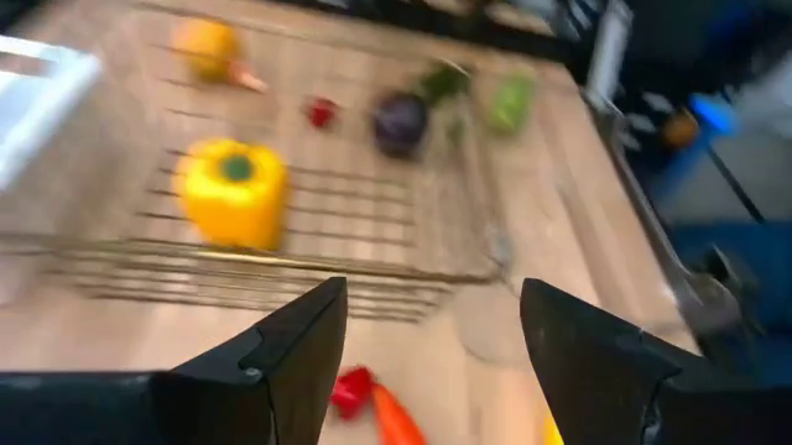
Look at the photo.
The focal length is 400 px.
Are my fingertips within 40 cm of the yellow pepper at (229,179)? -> Yes.
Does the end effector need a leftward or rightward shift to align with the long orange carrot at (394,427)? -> left
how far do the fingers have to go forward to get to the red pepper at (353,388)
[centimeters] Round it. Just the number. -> 11
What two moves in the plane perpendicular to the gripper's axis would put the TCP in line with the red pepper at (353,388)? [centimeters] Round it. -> left: 4, down: 13
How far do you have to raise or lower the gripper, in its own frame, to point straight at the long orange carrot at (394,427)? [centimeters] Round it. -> down: 15
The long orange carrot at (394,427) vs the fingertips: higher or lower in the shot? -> Lower.
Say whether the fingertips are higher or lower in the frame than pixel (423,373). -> Higher.
